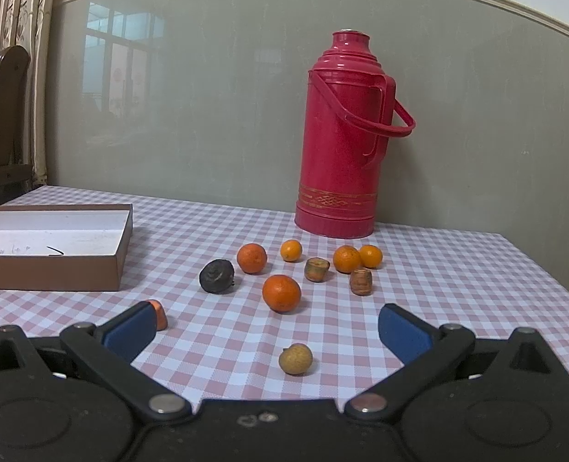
[request] What's the distance to the small yellowish fruit @ (296, 359) from the camera position in millimetres? Tell me briefly.
[reply] Depth: 266 mm.
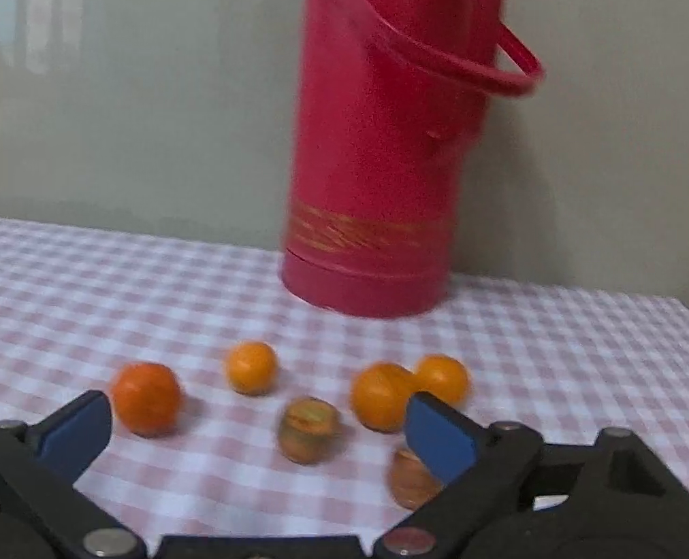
[request] What's the distance to the tall red thermos @ (376, 122) from the camera position in millimetres? Tell me briefly.
[reply] Depth: 357 mm.
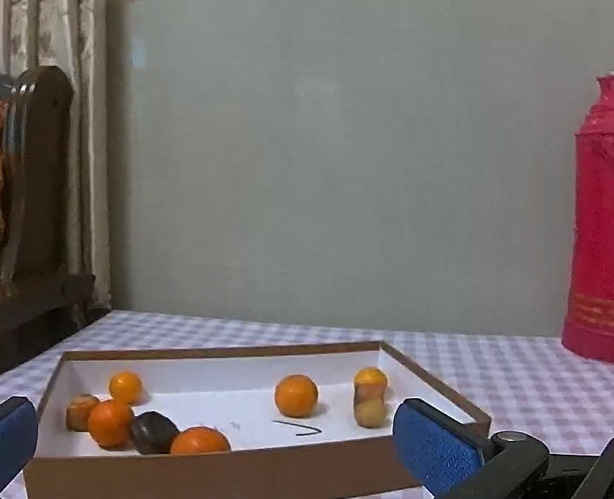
[request] What's the distance to the yellowish fruit @ (368, 411) from the camera position in millimetres? Tell me briefly.
[reply] Depth: 455 mm.
